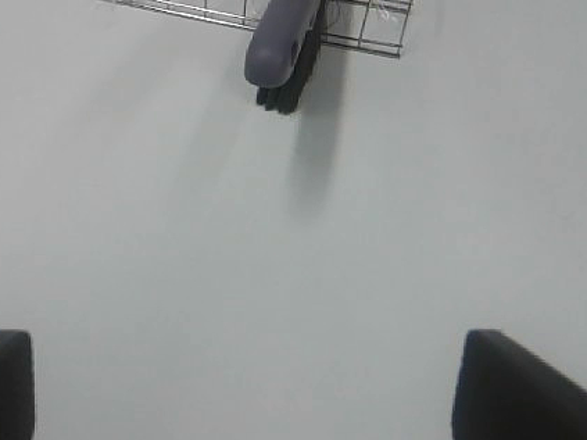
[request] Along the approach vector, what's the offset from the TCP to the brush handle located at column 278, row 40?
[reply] about 0.305m
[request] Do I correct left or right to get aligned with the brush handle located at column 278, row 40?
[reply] right
